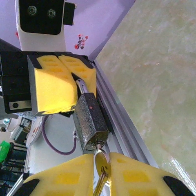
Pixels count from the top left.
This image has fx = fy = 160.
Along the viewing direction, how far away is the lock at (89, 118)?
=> Around 0.088 m.
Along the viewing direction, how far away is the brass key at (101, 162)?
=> Around 0.079 m.
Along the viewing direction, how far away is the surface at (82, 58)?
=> Around 0.164 m.
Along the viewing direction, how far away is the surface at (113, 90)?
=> Around 0.419 m.
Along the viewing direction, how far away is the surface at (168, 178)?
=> Around 0.062 m.
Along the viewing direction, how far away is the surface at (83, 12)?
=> Around 0.590 m.
